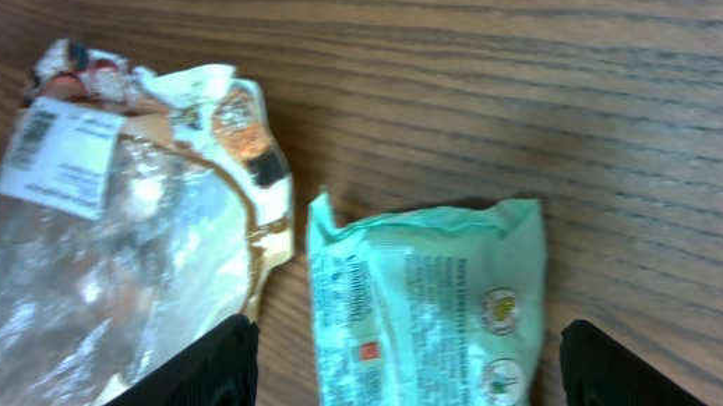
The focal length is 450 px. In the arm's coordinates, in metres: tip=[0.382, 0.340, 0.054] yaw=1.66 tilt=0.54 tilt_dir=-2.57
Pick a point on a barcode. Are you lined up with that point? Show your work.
Barcode: at (42, 119)
Spot straight below the gripper: (449, 308)
Offset right in the image ~ -0.163 m
Offset up in the image ~ 0.060 m
Image right, in the arm's axes = (cos(yaw), sin(yaw)) = (cos(1.66), sin(1.66)) = (-0.089, 0.996)
Image up, in the arm's axes = (-sin(yaw), cos(yaw)) = (-0.996, -0.089)
Move = offset right * image right + offset up * image up = -0.163 * (-0.089, 0.996) + 0.060 * (-0.996, -0.089) = (-0.045, -0.168) m
Target = tip + move = (0.382, 0.340) + (-0.045, -0.168) = (0.337, 0.172) m
Length of the move = sqrt((-0.045)**2 + (-0.168)**2) = 0.174 m
Lined up (within 0.02 m)? 0.174 >= 0.02, so no
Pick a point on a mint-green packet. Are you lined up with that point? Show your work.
Mint-green packet: at (427, 275)
Spot straight below the gripper: (449, 308)
Offset right in the image ~ -0.006 m
Offset up in the image ~ 0.009 m
Image right, in the arm's axes = (cos(yaw), sin(yaw)) = (cos(1.66), sin(1.66)) = (-0.089, 0.996)
Image up, in the arm's axes = (-sin(yaw), cos(yaw)) = (-0.996, -0.089)
Move = offset right * image right + offset up * image up = -0.006 * (-0.089, 0.996) + 0.009 * (-0.996, -0.089) = (-0.008, -0.007) m
Target = tip + move = (0.382, 0.340) + (-0.008, -0.007) = (0.374, 0.333) m
Length of the move = sqrt((-0.008)**2 + (-0.007)**2) = 0.011 m
Lined up (within 0.02 m)? 0.011 < 0.02, so yes
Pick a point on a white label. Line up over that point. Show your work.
White label: at (55, 168)
Spot straight below the gripper: (449, 308)
Offset right in the image ~ -0.151 m
Offset up in the image ~ 0.040 m
Image right, in the arm's axes = (cos(yaw), sin(yaw)) = (cos(1.66), sin(1.66)) = (-0.089, 0.996)
Image up, in the arm's axes = (-sin(yaw), cos(yaw)) = (-0.996, -0.089)
Move = offset right * image right + offset up * image up = -0.151 * (-0.089, 0.996) + 0.040 * (-0.996, -0.089) = (-0.026, -0.154) m
Target = tip + move = (0.382, 0.340) + (-0.026, -0.154) = (0.356, 0.186) m
Length of the move = sqrt((-0.026)**2 + (-0.154)**2) = 0.156 m
Already lined up (within 0.02 m)? 0.156 >= 0.02, so no
